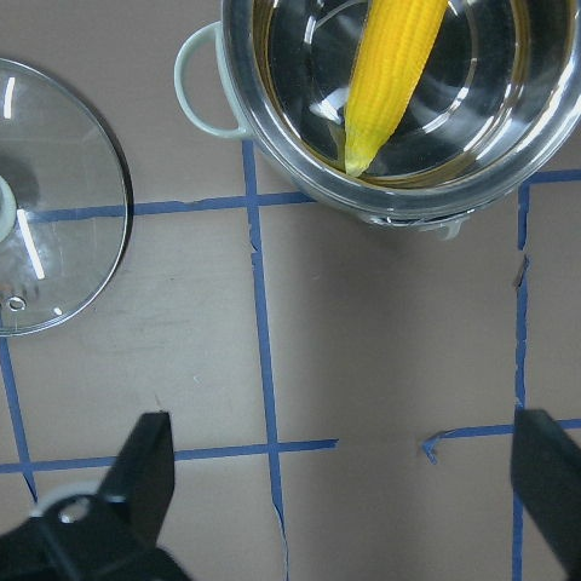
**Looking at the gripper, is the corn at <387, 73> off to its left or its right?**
right

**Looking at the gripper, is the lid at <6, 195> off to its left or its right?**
left

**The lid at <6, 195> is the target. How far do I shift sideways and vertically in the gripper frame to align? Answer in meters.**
left by 0.252 meters, then up by 0.051 meters

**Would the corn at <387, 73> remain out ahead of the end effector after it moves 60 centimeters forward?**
no

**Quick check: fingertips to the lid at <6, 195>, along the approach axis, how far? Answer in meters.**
~0.302 meters

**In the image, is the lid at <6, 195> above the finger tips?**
yes

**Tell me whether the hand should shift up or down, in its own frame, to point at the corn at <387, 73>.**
up

